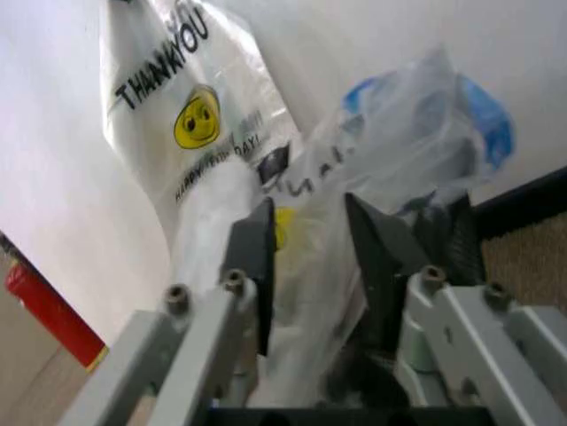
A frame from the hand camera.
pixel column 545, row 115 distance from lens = 14.0 inches
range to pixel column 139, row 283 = 29.3 inches
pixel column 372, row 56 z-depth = 14.9 inches
